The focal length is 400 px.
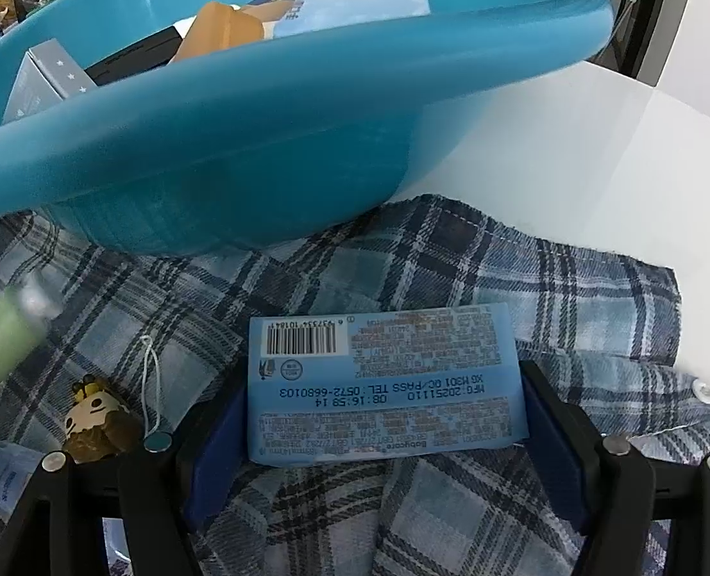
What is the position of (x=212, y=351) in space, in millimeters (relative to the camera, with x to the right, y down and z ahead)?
(-50, 22, 130)

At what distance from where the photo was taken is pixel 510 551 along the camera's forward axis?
9.1 centimetres

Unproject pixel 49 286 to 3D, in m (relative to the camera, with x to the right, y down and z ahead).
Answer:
(-0.152, 0.002, 0.152)

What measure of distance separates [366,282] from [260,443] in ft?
0.22

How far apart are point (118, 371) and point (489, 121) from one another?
223 mm

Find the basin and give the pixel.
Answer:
(193, 165)

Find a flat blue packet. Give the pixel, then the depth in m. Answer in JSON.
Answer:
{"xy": [379, 346], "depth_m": 0.105}

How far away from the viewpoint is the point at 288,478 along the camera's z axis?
0.11 metres

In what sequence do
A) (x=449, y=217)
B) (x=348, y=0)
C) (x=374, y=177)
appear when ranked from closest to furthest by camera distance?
(x=348, y=0), (x=374, y=177), (x=449, y=217)

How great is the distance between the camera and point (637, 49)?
1.49 metres

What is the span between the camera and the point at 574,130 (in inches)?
7.83

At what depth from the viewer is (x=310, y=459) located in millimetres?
94

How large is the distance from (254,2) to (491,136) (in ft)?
0.61

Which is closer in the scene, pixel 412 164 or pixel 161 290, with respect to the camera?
pixel 412 164

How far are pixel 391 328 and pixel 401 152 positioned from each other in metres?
0.05

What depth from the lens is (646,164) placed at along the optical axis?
183 mm

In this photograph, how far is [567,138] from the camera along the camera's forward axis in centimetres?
19.5

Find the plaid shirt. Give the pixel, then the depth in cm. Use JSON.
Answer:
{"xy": [450, 567], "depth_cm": 9.2}

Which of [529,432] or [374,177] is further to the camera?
[374,177]

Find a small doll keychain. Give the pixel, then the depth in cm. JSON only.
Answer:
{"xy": [97, 414], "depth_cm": 10.1}

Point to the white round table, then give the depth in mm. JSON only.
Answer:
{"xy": [608, 165], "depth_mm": 181}

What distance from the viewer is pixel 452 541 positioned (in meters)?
0.10
